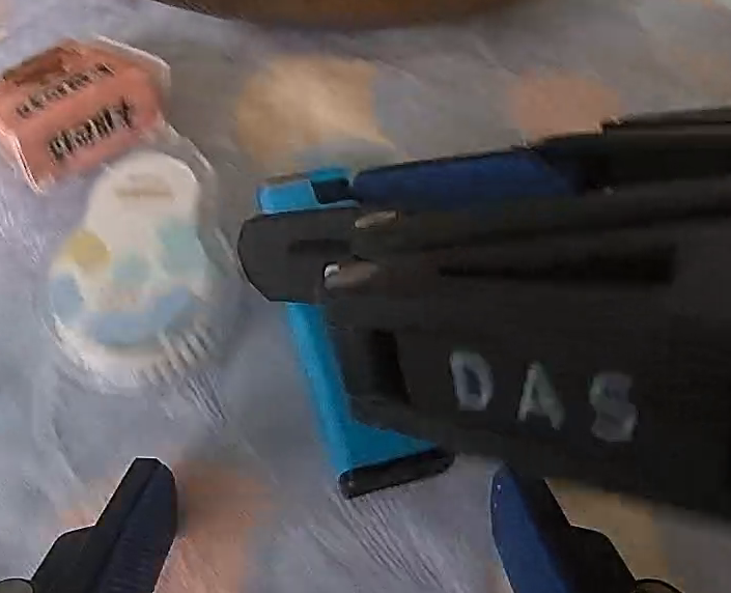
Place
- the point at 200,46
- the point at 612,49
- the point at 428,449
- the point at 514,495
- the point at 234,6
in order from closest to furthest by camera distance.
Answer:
the point at 514,495 → the point at 428,449 → the point at 234,6 → the point at 200,46 → the point at 612,49

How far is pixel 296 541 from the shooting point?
12.0cm

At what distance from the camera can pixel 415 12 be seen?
0.185 metres

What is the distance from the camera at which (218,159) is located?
0.177m

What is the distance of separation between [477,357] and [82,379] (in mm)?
106

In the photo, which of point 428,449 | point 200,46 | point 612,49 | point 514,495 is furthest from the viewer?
point 612,49

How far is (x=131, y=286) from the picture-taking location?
135 millimetres

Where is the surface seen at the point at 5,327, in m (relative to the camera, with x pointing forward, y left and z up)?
(0.138, 0.087, -0.007)

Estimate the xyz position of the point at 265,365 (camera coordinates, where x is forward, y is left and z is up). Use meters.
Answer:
(0.142, 0.022, -0.015)

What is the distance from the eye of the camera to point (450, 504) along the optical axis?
128mm

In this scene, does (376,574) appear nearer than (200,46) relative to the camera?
Yes

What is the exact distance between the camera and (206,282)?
0.139 m

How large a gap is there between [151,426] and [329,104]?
116 millimetres

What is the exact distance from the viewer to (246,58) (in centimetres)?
20.6

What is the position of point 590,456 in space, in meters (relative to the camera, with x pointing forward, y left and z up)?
(0.053, -0.020, -0.014)

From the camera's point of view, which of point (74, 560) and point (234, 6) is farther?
point (234, 6)

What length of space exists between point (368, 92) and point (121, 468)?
0.456ft

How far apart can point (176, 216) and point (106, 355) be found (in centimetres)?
3.7

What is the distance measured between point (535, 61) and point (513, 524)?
0.595 feet

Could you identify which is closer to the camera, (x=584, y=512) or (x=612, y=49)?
(x=584, y=512)

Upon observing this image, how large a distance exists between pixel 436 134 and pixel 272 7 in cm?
6.3

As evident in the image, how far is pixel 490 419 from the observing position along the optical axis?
2.34 inches

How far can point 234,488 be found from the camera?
0.124 m
